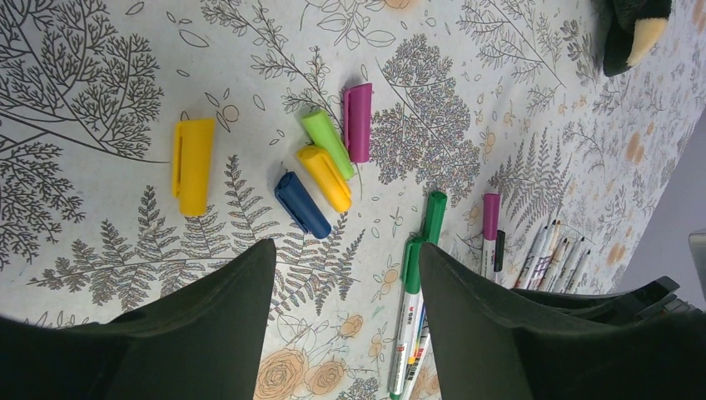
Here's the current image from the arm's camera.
What's the spacing between the jaw tips and the green-capped pen located at 317,121? A rough figure will do.
About 6 cm
